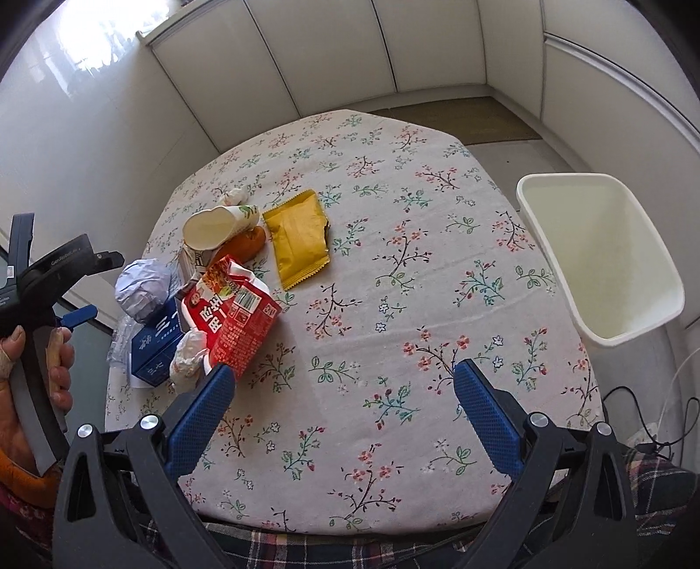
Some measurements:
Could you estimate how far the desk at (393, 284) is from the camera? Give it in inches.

Roughly 9.7 in

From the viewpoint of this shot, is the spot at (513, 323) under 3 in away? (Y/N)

N

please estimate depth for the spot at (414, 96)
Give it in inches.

Roughly 34.3 in

